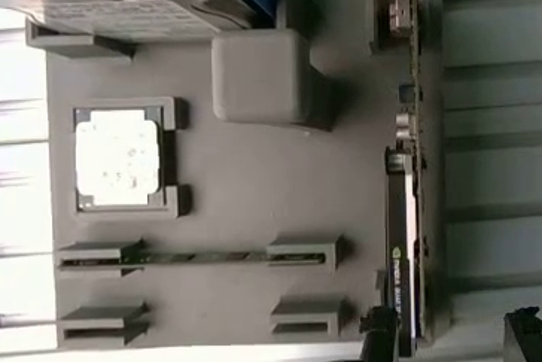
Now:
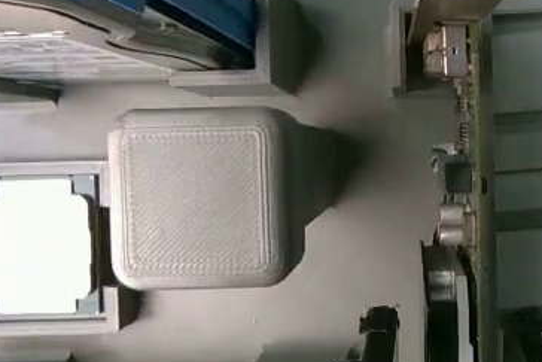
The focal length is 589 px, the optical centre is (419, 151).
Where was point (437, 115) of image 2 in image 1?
[401, 67]
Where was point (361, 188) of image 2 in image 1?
[349, 119]
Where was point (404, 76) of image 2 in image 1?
[376, 36]
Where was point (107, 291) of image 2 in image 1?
[169, 189]
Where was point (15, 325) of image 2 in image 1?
[104, 213]
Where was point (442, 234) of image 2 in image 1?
[398, 134]
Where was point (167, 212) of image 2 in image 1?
[242, 78]
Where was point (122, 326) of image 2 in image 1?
[180, 215]
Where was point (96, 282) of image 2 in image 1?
[161, 182]
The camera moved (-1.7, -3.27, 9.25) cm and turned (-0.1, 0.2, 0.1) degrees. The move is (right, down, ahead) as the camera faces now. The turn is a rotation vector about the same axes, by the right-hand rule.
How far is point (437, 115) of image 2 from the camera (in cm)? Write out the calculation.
Same point in image 1: (401, 67)
Lens distortion: small
With the camera's turn undone = (401, 67) rotated by (0.1, -0.2, -0.1) degrees = (399, 66)
Shift in y = 66 - 115 = -49 px
Pixels from centre = 66 - 151 = -85 px
Depth = (focal length * move down - pixels from centre * move ahead) / shift = (589 * (-3.27) - (-85) * 9.25) / (-49) = (-1926.03 - (-786.25)) / (-49) = -1139.78 / (-49) = 23.3 cm
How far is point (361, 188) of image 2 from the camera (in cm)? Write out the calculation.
Same point in image 1: (349, 119)
Lens distortion: small
With the camera's turn undone = (349, 119) rotated by (0.1, -0.2, -0.1) degrees = (347, 118)
Shift in y = 118 - 188 = -70 px
Pixels from centre = 118 - 151 = -33 px
Depth = (focal length * move down - pixels from centre * move ahead) / shift = (589 * (-3.27) - (-33) * 9.25) / (-70) = (-1926.03 - (-305.25)) / (-70) = -1620.78 / (-70) = 23.2 cm
